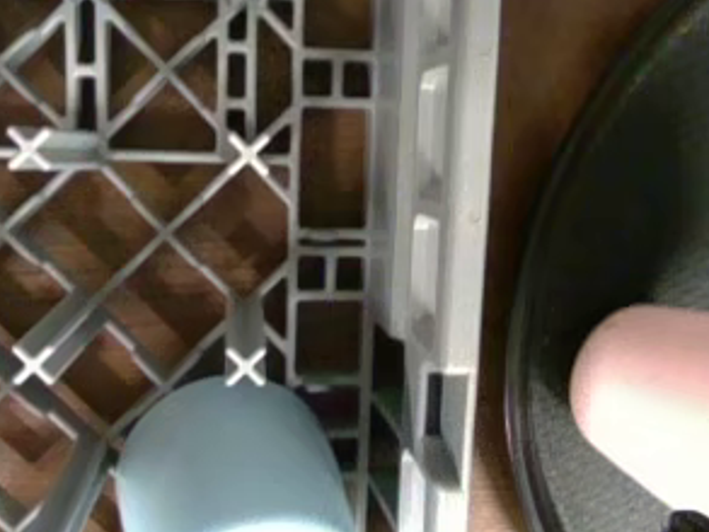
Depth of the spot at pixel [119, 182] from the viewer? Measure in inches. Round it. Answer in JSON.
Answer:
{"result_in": 10}
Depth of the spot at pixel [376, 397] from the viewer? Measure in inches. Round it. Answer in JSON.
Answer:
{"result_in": 11}
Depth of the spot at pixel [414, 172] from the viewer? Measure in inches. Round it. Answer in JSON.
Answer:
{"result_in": 9}
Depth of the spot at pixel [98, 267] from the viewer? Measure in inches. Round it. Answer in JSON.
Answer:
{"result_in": 11}
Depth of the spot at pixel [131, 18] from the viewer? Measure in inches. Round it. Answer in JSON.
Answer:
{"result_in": 10}
